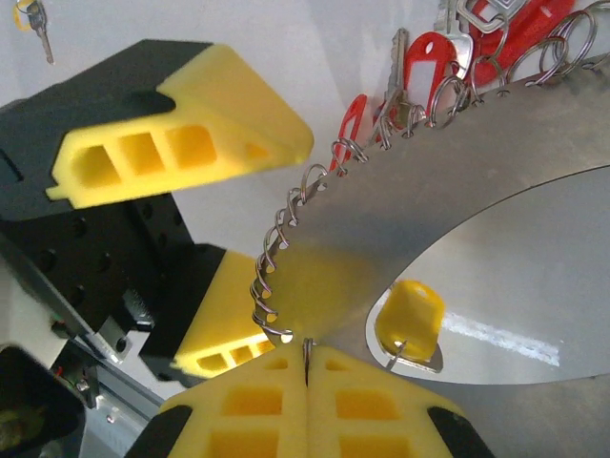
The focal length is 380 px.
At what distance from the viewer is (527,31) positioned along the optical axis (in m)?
0.14

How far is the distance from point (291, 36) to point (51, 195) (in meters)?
0.16

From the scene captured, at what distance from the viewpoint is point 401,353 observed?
11.8 cm

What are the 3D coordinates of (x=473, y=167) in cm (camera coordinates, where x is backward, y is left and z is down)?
(-11.4, -5.2, -1.9)

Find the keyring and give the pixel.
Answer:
(457, 172)

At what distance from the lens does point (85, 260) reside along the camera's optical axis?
0.399ft

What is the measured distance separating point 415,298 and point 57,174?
11.2 cm

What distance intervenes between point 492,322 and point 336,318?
101 millimetres

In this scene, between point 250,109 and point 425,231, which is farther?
point 425,231

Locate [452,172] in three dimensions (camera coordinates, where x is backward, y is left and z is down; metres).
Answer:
(-0.115, -0.046, -0.017)

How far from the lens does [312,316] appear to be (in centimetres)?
11.8

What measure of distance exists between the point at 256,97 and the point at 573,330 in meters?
0.16

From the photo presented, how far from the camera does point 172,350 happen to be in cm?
13.8

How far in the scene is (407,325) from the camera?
122 mm

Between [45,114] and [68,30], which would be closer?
[45,114]

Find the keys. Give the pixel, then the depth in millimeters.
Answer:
(426, 59), 164 millimeters

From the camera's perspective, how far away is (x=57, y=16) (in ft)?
1.07

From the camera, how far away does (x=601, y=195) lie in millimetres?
144
